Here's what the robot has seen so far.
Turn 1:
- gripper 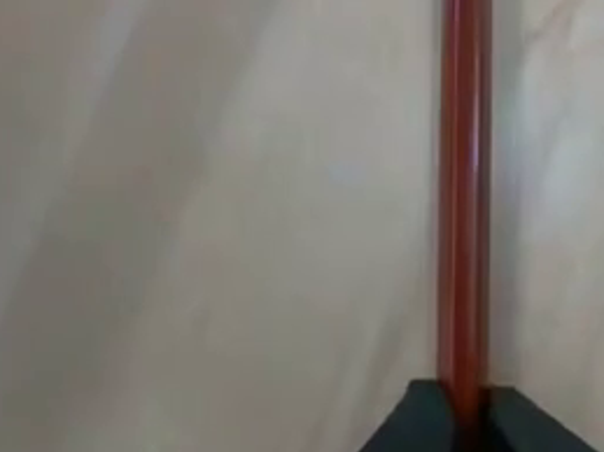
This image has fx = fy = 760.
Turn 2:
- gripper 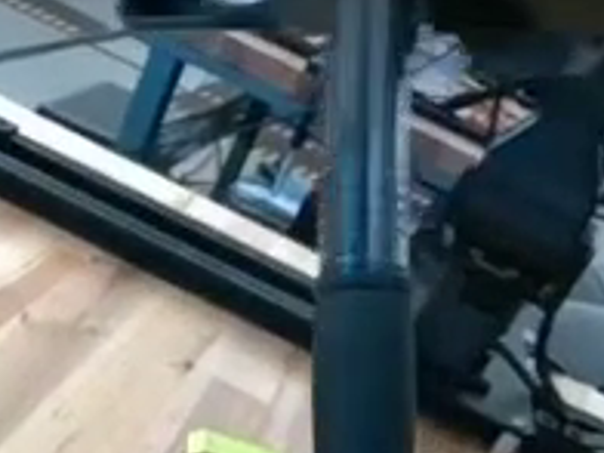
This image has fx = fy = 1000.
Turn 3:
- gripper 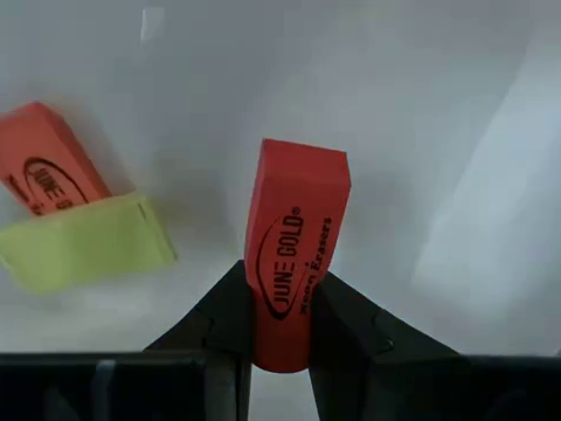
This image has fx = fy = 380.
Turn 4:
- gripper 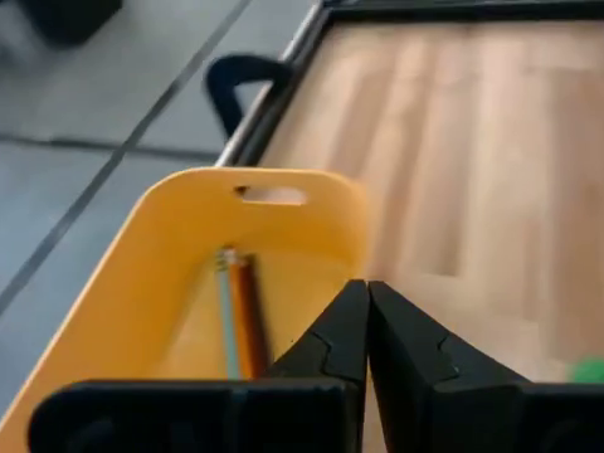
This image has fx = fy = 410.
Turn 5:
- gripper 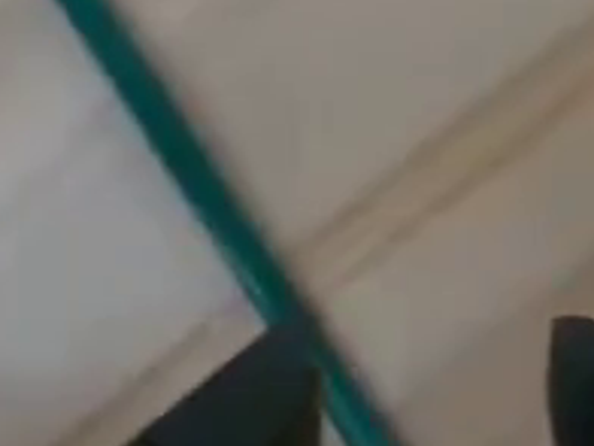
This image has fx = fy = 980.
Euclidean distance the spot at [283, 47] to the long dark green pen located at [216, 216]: 0.03 m
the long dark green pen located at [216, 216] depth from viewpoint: 0.16 m
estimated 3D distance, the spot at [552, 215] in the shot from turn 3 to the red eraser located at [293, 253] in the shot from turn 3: 0.10 m
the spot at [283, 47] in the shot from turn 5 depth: 0.15 m
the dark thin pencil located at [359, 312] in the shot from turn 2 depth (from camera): 0.10 m
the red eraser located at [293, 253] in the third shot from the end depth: 0.08 m
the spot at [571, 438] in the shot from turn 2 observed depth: 0.59 m
